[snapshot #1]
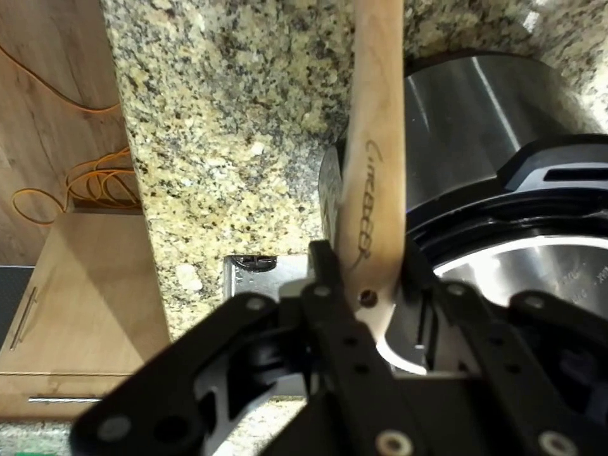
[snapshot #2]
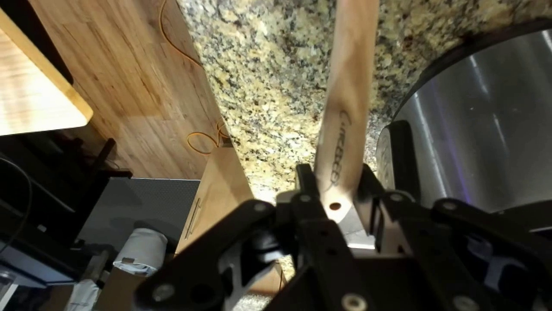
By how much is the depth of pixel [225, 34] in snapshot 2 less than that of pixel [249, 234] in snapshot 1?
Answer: 274 millimetres
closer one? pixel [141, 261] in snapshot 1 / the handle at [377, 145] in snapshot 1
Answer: The handle at [377, 145] in snapshot 1
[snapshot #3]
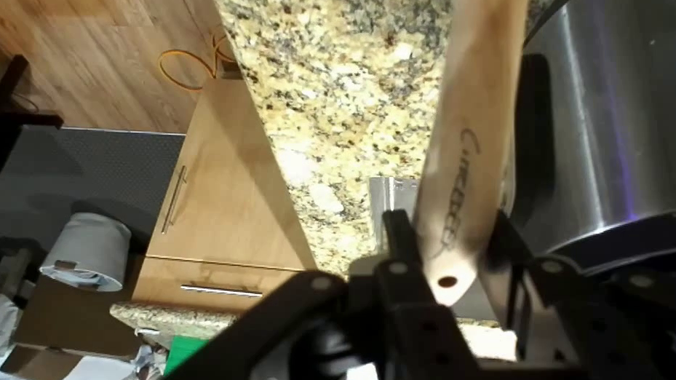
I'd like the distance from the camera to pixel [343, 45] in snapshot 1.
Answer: 407 millimetres
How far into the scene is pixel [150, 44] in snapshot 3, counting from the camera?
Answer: 1759 millimetres
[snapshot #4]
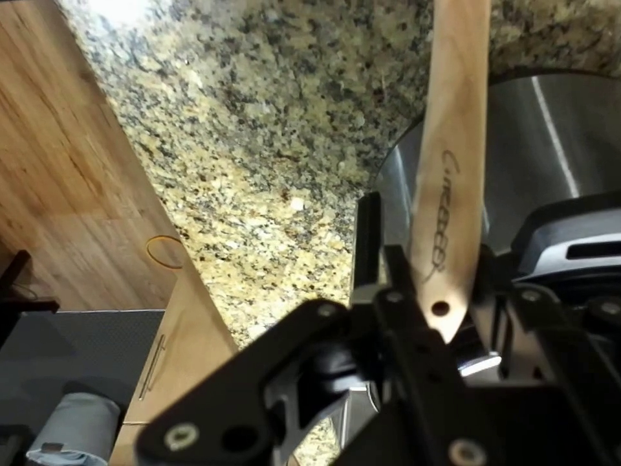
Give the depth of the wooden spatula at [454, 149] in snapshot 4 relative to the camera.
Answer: 140 millimetres
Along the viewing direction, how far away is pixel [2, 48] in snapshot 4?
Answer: 1368 millimetres
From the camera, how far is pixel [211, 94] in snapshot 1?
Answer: 436 millimetres
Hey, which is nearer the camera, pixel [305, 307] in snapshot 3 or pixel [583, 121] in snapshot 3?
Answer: Pixel [305, 307] in snapshot 3
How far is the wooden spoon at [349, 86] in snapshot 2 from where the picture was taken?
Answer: 142 millimetres
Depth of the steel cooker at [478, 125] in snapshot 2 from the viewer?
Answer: 214 millimetres
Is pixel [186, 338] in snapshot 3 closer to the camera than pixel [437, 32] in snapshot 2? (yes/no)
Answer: No
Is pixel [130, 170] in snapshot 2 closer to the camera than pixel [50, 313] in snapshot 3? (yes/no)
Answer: Yes
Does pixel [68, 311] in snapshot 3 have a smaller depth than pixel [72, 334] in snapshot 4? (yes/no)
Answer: No
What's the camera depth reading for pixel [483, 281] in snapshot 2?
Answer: 110 millimetres
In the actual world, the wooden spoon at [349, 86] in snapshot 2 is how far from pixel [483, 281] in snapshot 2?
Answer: 91 millimetres
